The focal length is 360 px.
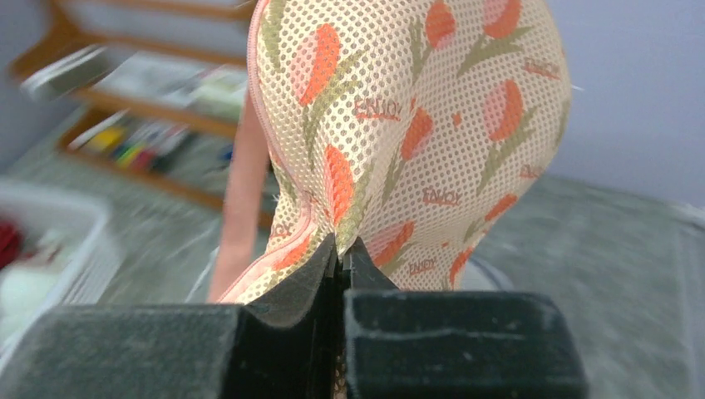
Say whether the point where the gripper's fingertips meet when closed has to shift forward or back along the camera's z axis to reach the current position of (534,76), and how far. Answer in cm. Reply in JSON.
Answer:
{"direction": "forward", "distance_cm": 2.2}

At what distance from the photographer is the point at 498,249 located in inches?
19.40

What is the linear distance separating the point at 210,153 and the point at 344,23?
57.2 centimetres

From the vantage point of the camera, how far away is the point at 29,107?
0.71 m

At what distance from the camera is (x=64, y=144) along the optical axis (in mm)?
656

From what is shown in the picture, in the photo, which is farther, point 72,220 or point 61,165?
point 61,165

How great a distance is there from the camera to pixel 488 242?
501 mm

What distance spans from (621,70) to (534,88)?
0.32 meters

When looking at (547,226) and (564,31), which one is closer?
(564,31)

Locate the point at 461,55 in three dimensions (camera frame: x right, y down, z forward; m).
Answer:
(0.045, -0.062, 0.156)

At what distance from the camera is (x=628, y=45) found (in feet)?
1.22

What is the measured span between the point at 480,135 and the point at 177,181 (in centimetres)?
58.3

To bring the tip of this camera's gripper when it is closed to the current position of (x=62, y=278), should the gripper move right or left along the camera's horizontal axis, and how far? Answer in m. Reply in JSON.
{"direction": "left", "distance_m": 0.337}

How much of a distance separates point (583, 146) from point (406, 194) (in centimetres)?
45.4

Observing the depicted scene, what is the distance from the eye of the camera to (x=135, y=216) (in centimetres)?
58.7

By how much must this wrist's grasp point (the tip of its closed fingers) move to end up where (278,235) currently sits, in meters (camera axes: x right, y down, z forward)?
(-0.034, 0.000, 0.029)

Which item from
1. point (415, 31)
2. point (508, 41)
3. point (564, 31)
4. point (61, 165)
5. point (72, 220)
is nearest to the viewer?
point (415, 31)

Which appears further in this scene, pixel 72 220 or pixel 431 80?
pixel 72 220

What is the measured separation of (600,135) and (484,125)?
40.6 centimetres

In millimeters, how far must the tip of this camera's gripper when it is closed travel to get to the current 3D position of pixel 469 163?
67

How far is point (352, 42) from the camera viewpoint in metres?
0.14

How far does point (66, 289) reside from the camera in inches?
16.30

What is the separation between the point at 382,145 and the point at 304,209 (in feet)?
0.17

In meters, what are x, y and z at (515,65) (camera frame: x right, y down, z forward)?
(0.073, -0.062, 0.168)

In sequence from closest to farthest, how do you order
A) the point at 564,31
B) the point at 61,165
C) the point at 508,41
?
the point at 508,41
the point at 564,31
the point at 61,165

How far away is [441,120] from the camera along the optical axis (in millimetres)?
155

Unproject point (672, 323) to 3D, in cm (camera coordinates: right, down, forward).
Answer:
(36.8, 14.8, 42.0)
